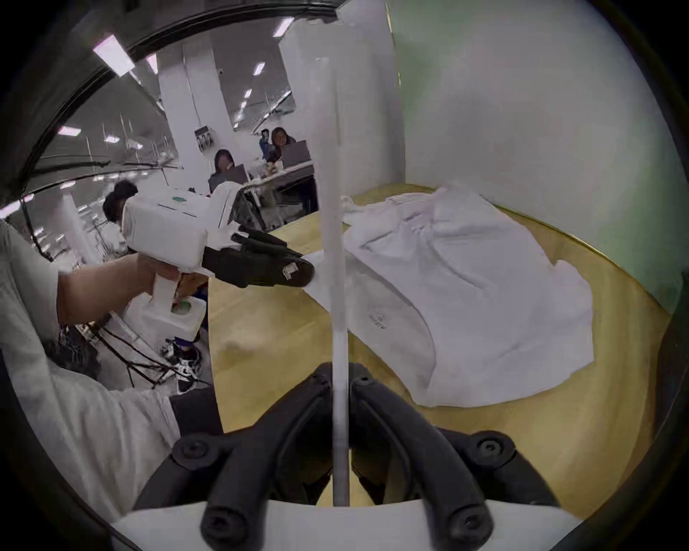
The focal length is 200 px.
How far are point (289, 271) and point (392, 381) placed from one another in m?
0.168

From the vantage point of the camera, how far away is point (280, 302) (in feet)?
1.093

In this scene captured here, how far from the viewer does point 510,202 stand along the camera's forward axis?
398 millimetres

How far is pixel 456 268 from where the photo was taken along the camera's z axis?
287 mm

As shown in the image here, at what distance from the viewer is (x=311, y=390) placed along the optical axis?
7.9 centimetres

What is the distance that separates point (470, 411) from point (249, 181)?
183.0 cm

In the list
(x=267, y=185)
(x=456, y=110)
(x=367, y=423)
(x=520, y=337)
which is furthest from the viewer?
(x=267, y=185)

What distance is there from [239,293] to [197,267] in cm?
22.3

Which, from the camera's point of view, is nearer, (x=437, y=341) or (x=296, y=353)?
(x=437, y=341)

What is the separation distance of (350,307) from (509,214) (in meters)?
0.477

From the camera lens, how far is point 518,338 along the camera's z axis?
0.183 metres

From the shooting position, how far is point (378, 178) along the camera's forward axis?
68.7 centimetres

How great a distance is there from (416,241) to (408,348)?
0.199 metres

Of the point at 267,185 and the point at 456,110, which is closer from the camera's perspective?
the point at 456,110

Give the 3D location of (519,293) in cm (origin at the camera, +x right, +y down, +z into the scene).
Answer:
(25.3, 2.6, 22.4)

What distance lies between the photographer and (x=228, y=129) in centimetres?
240.2

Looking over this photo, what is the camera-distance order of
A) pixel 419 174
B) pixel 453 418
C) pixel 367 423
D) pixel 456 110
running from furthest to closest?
pixel 419 174 → pixel 456 110 → pixel 453 418 → pixel 367 423

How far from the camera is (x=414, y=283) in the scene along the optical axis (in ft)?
0.940

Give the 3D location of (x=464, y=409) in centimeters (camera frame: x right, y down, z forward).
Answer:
(11.9, 13.3, 15.2)

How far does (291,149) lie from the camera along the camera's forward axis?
1559mm

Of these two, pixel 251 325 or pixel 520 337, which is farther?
pixel 251 325

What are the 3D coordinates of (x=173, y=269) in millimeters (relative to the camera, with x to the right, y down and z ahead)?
(-194, -8, 178)

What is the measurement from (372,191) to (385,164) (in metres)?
0.121
